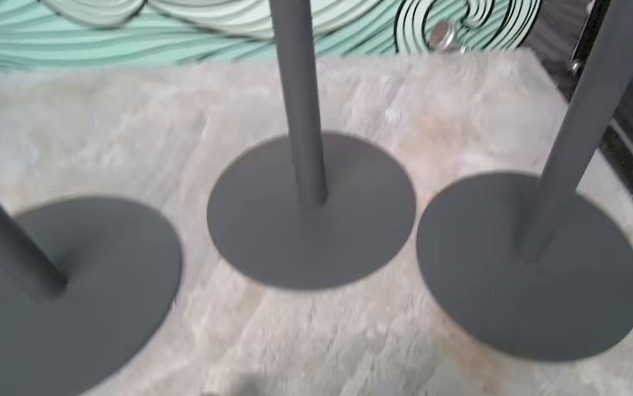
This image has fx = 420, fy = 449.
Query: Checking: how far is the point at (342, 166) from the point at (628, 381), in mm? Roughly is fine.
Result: around 223mm
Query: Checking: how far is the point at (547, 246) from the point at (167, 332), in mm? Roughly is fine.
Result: around 233mm
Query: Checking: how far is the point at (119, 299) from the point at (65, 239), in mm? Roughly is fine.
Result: around 61mm
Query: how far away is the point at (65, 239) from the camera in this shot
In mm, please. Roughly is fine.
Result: around 284mm
